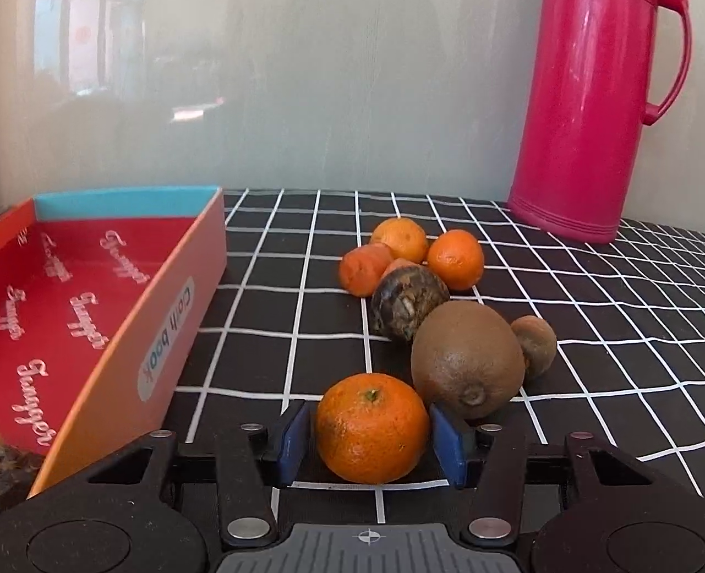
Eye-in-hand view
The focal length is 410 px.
nearer to lens (the tabletop at pixel (x=618, y=349) / the mandarin at pixel (x=371, y=429)):
The mandarin
distance camera to pixel (x=626, y=99):
30.4 cm
sensor-to-kiwi at pixel (x=468, y=358) distance:
15.2 cm
depth to pixel (x=397, y=137):
44.3 cm
pixel (x=659, y=94) depth (from camera):
39.5 cm
